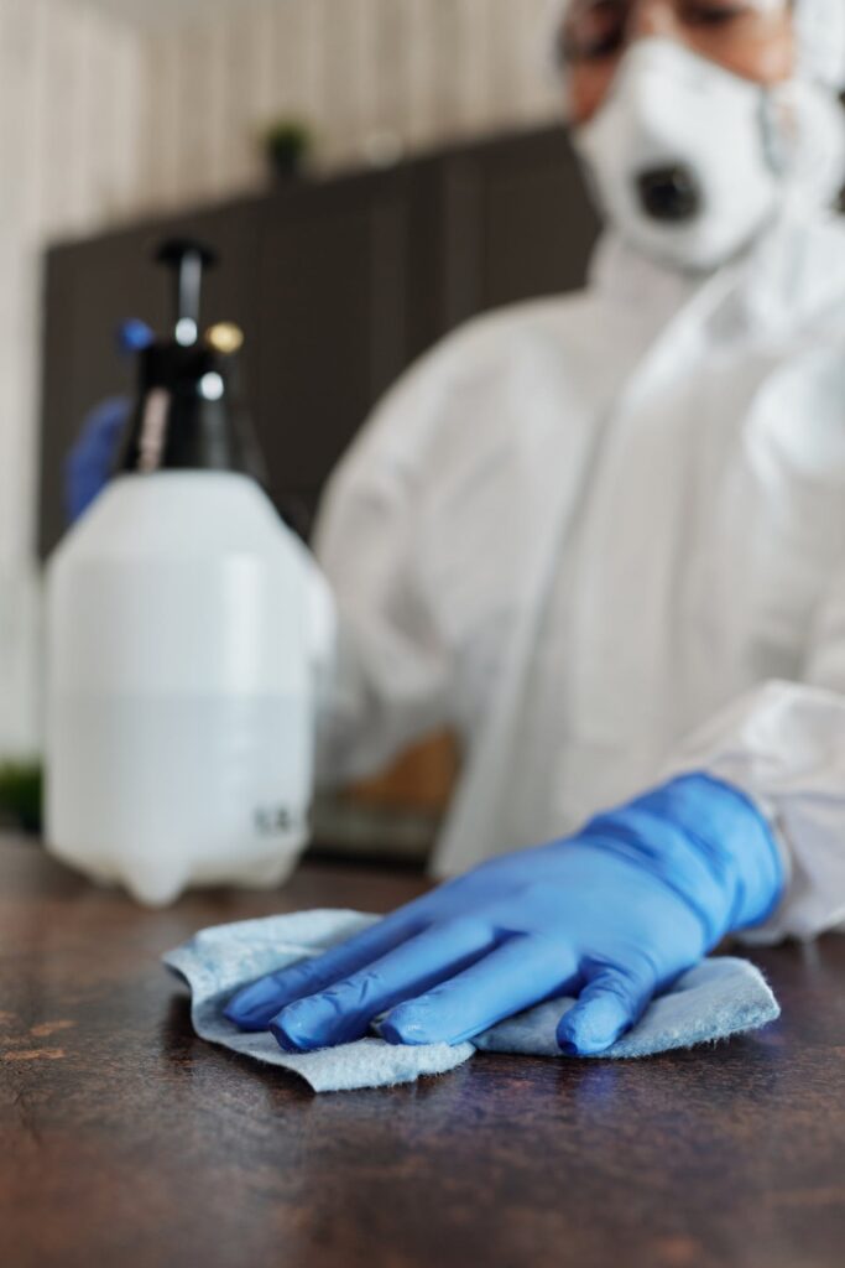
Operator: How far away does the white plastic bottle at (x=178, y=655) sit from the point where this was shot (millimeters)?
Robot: 820 mm
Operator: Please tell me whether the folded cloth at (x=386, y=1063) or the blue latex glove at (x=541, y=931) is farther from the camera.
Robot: the blue latex glove
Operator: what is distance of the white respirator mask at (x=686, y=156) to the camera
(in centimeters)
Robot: 117.1 cm
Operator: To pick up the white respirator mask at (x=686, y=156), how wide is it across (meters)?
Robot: 0.123 m
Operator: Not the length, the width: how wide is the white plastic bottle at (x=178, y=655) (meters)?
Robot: 0.115 m
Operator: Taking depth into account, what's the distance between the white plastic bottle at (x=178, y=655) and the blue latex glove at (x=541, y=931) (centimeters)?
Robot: 24.3 cm
